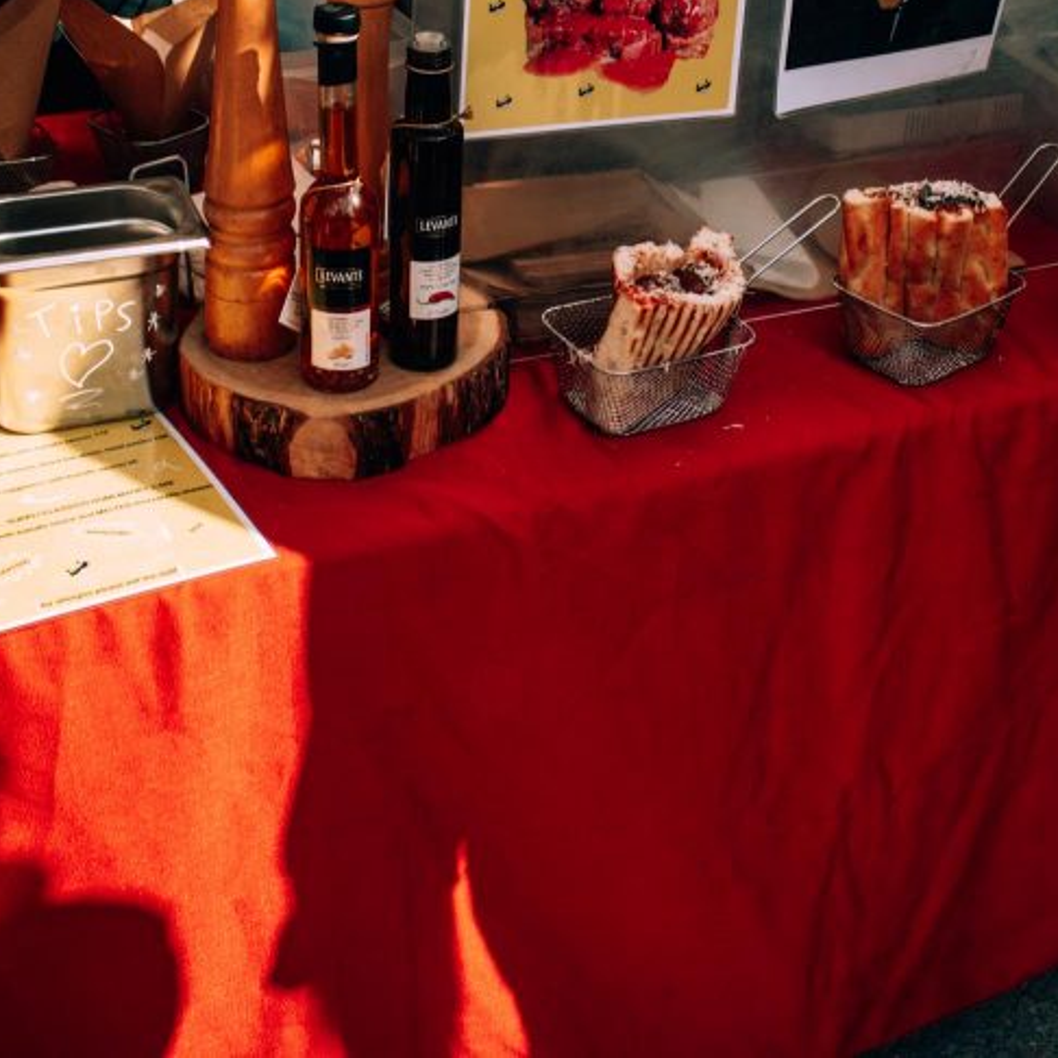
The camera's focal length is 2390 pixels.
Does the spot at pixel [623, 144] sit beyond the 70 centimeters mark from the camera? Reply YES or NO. YES
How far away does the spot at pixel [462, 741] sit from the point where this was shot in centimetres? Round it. about 164 centimeters
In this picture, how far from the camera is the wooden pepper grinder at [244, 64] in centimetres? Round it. about 154 centimeters
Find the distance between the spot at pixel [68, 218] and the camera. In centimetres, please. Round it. about 157 centimeters
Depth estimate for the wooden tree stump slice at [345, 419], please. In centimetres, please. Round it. about 157 centimeters
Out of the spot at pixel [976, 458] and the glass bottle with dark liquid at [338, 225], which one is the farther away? the spot at pixel [976, 458]
